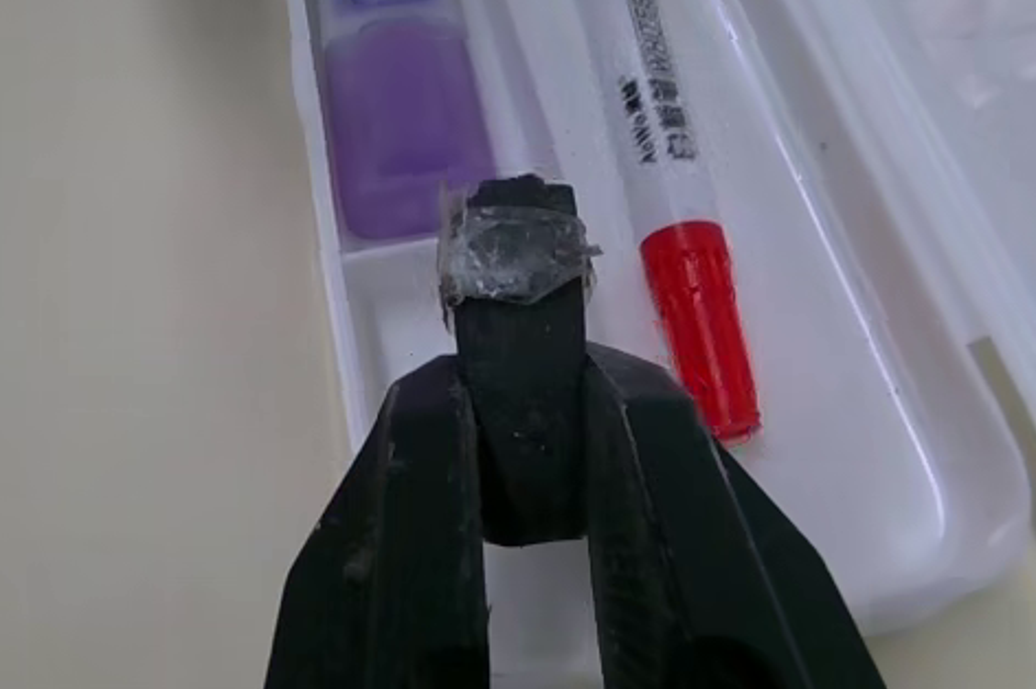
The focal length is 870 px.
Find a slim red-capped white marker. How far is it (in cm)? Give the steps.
Pixel: (683, 251)
Opposite edges: (612, 144), (693, 123)
Size in the image = sqrt((693 - 612)^2 + (144 - 123)^2) = 84 px
Physical size ≈ 1.5 cm
Distance = focal length * physical size / size in the image = 870 * 1.5 / 84 = 15.5 cm
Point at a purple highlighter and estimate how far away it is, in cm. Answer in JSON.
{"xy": [407, 126], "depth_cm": 15.9}
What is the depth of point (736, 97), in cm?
17.1
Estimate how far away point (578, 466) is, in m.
0.088
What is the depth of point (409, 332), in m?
0.151
